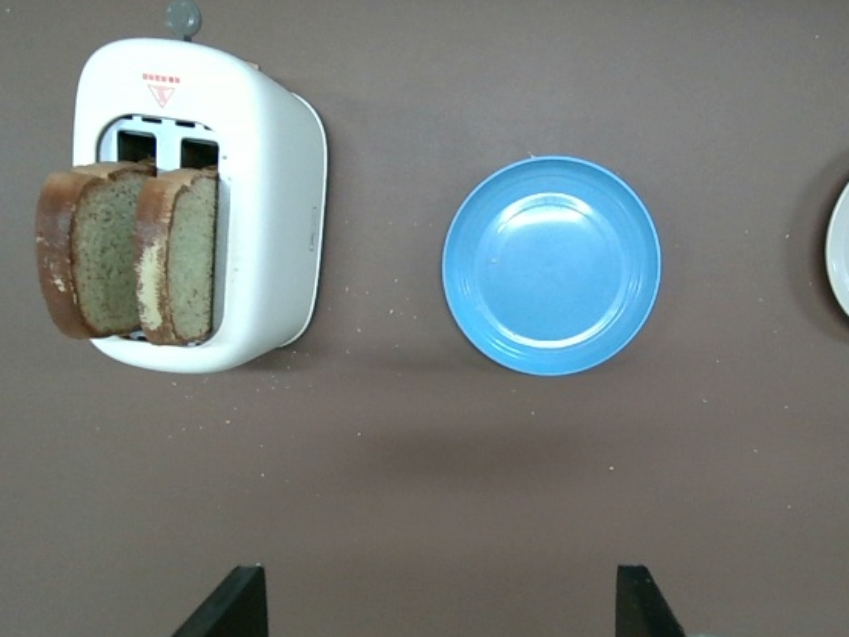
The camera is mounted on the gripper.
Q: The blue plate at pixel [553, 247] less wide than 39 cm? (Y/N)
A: Y
